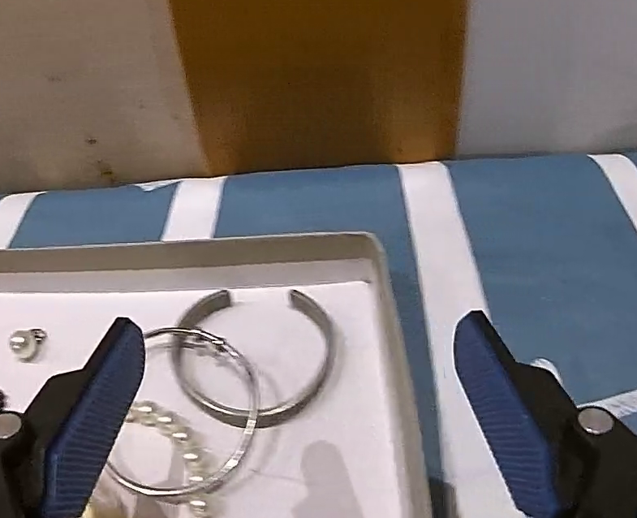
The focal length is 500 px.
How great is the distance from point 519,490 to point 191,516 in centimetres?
12.5

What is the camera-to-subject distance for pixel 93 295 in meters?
0.231

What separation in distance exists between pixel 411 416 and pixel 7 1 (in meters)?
0.315

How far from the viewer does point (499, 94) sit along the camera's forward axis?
288 mm

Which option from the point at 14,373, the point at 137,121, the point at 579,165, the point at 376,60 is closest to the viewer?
the point at 14,373

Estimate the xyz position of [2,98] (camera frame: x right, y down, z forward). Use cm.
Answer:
(-22.3, -10.6, 28.8)

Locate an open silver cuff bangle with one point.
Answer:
(309, 379)

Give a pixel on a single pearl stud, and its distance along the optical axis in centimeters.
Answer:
[26, 342], 20.4 centimeters

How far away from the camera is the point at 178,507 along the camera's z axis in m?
0.162

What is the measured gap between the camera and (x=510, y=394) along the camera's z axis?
0.086m

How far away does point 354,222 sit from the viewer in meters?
0.261

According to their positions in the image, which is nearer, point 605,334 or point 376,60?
point 605,334

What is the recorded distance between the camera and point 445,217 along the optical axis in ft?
0.853

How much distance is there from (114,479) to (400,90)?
0.247 metres

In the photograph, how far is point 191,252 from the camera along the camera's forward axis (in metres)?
0.221

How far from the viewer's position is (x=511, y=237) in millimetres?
246

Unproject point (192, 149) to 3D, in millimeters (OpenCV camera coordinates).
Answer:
(-85, -73, 325)

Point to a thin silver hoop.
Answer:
(237, 443)

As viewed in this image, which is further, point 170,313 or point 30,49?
point 30,49

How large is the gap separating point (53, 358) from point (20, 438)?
157 millimetres
